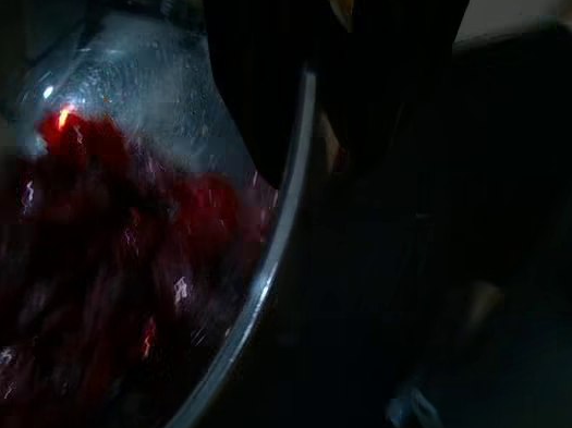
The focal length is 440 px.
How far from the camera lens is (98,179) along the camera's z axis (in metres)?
0.166

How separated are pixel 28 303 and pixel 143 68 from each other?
0.366 ft

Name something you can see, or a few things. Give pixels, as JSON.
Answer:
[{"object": "bowl", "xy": [257, 279]}]

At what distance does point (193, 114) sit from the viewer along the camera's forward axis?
0.182m

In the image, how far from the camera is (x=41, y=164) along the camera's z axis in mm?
176

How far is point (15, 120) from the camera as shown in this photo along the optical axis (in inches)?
7.50

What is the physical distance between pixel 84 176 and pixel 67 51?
66mm

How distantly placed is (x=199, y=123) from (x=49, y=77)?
76 millimetres

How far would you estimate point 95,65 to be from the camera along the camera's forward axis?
0.192 m

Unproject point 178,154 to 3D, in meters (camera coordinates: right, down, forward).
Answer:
(-0.041, -0.023, 0.168)

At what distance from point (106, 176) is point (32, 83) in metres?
0.068

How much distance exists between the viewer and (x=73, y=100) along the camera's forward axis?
0.188m

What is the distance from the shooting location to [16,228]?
166 mm

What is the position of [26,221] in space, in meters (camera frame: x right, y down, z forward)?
(-0.098, 0.003, 0.165)

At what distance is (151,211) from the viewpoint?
0.156 meters
